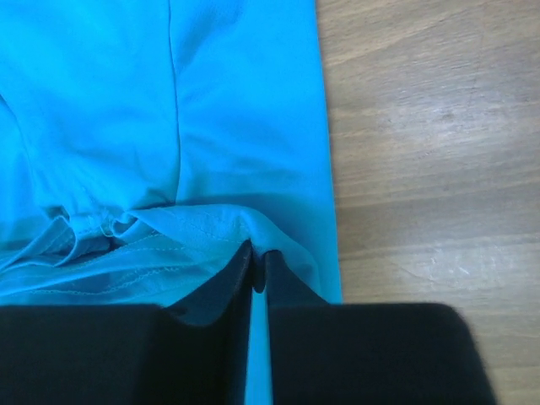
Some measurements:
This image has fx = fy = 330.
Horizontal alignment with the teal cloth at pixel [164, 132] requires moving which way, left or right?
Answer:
left
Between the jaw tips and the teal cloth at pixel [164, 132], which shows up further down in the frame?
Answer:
the jaw tips
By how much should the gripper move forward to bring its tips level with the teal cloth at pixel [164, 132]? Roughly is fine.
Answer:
approximately 6 cm
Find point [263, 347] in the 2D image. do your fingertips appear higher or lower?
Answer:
higher
